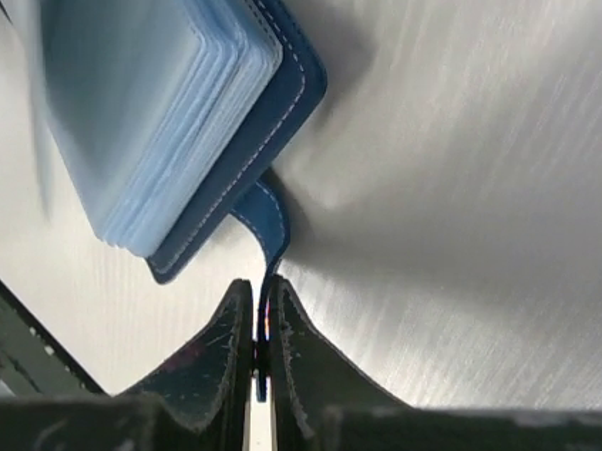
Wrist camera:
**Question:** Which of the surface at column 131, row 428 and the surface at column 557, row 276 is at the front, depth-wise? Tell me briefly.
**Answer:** Going with the surface at column 131, row 428.

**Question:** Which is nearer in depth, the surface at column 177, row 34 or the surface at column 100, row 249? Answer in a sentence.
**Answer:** The surface at column 177, row 34 is the nearer one.

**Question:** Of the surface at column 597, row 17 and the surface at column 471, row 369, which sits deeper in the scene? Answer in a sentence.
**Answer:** The surface at column 471, row 369 lies farther out.

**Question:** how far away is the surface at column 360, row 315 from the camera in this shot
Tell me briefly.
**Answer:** About 150 mm from the camera.

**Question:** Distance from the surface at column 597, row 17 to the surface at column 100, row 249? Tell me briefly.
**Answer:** Straight line: 206 mm.

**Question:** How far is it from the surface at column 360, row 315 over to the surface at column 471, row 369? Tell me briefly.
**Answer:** Approximately 31 mm.

